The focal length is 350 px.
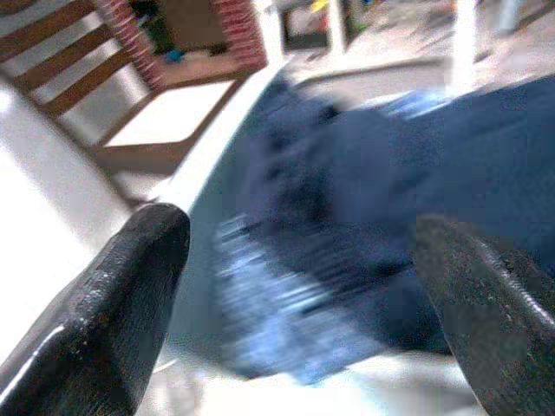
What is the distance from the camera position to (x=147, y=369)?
0.07m

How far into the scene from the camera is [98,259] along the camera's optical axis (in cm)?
6.7

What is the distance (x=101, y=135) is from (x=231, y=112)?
33.54 inches

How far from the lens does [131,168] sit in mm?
864

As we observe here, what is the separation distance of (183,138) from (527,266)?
0.82 metres

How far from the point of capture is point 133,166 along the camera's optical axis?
0.86 m

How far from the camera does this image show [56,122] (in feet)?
2.81

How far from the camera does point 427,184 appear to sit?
20.6cm

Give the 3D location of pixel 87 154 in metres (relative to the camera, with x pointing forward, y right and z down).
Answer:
(0.913, -0.509, -0.142)

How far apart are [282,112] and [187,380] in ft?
2.47

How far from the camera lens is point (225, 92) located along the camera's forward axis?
921mm

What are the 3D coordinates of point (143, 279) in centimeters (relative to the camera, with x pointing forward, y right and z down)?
(7.0, -2.7, 1.4)

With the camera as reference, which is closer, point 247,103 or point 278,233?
point 278,233

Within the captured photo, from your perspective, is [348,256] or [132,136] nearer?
[348,256]

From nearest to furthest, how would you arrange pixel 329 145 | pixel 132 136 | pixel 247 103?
pixel 329 145 → pixel 247 103 → pixel 132 136

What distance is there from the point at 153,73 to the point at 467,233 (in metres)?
1.21

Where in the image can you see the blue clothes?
(415, 198)

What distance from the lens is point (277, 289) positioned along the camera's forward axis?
0.23 meters
